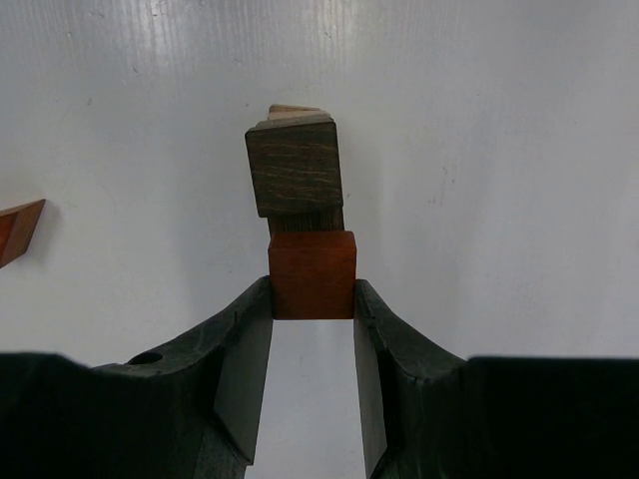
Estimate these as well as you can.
the reddish-brown block @ (312, 274)_width: 29 mm
the reddish-brown block @ (312, 274) vs the reddish-brown triangular wedge @ (15, 230) closest: the reddish-brown block
